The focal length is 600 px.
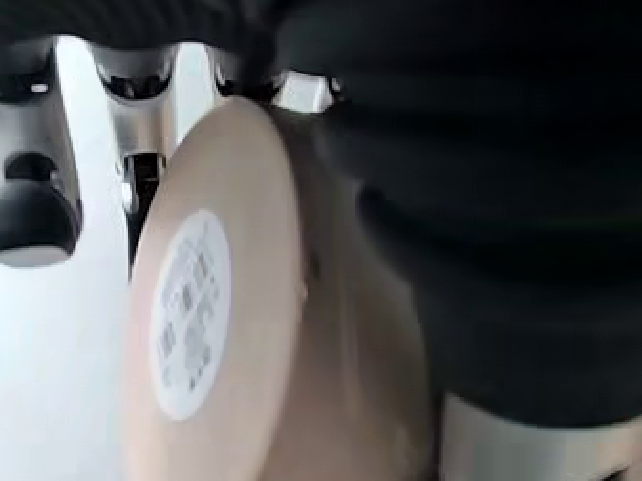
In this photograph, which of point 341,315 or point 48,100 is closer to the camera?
point 341,315

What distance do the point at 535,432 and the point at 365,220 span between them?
2.9 centimetres

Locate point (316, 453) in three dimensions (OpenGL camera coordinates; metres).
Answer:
(-0.001, -0.028, -0.076)

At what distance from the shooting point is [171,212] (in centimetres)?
11.4

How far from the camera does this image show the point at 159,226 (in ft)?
0.387

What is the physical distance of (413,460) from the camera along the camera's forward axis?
8.0 centimetres

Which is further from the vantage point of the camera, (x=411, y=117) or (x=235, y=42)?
(x=235, y=42)

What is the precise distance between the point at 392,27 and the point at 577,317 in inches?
1.14

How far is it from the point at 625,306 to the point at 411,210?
0.020 meters

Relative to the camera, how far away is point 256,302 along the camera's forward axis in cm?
8.2

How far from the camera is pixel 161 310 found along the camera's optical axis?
108 mm

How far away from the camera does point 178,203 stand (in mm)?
110

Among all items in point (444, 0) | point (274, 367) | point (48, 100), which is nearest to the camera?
point (444, 0)

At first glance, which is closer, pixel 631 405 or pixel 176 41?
pixel 631 405

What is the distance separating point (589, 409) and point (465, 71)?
3.7cm

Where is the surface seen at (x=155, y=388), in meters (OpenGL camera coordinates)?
(-0.031, -0.028, -0.104)

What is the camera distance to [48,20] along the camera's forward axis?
3.27 inches

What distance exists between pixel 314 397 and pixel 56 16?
0.063m

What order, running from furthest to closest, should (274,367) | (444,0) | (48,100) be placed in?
1. (48,100)
2. (274,367)
3. (444,0)

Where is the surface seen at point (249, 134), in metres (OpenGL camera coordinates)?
(-0.011, 0.016, -0.092)

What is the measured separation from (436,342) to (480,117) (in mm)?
25

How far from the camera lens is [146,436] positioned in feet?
0.342

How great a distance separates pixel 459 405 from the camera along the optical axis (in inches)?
2.62
